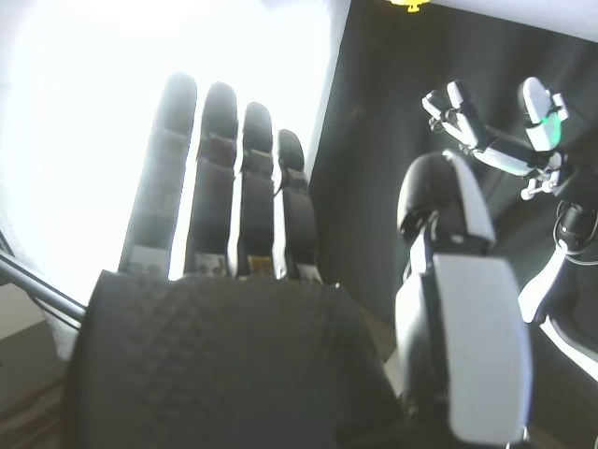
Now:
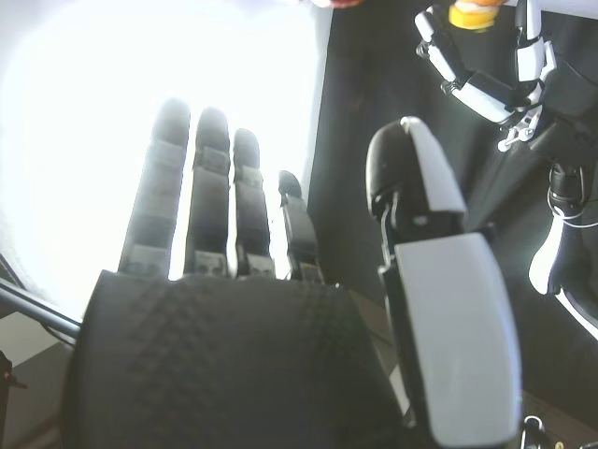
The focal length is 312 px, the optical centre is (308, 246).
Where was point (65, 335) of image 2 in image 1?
[53, 307]
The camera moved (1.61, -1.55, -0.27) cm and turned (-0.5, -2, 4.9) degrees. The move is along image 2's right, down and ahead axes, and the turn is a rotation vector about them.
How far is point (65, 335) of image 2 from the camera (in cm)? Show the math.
Same point in image 1: (53, 307)
Lens distortion: too large to triangulate
Estimated depth: about 40.4 cm
